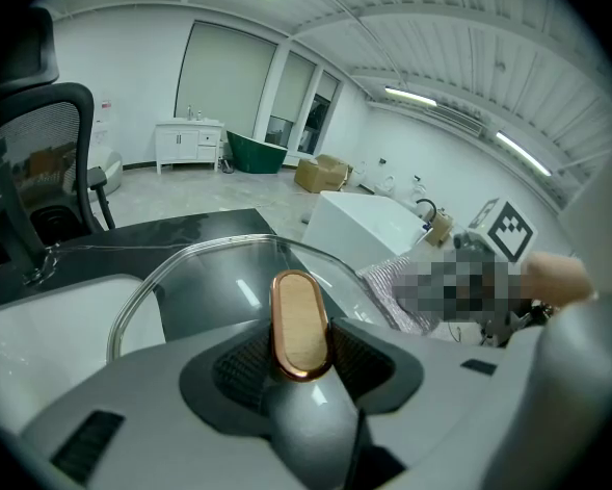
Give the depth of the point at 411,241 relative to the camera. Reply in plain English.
The distance between the lens and the point at 411,241 is 913 millimetres.
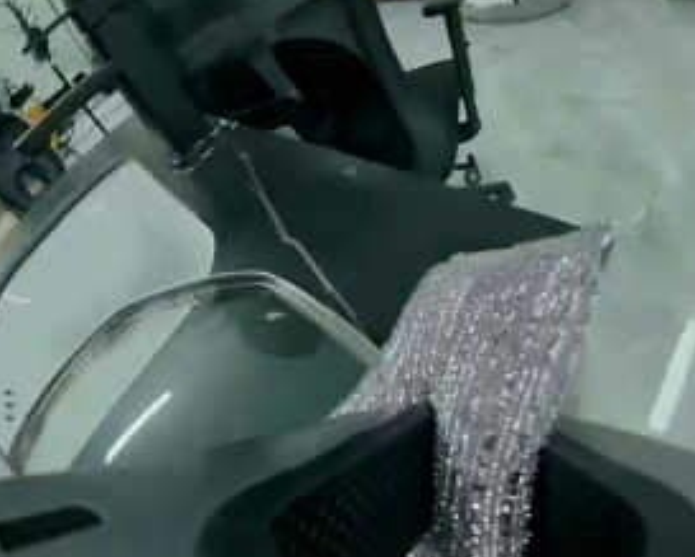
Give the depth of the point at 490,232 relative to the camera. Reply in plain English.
The distance between the lens and the point at 490,232 is 172 millimetres.
